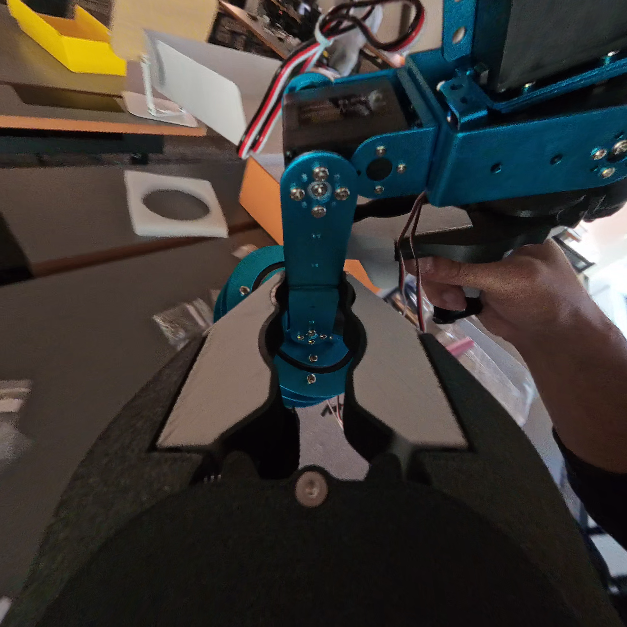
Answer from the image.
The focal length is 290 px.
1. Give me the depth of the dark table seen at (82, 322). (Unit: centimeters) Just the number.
28.6
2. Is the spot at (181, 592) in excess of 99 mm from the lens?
no
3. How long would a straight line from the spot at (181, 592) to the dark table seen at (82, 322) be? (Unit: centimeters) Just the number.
32.1
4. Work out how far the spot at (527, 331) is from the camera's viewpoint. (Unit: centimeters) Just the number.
20.2
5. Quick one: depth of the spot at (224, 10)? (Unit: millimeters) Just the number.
3030
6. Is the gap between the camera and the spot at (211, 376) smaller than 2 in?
no
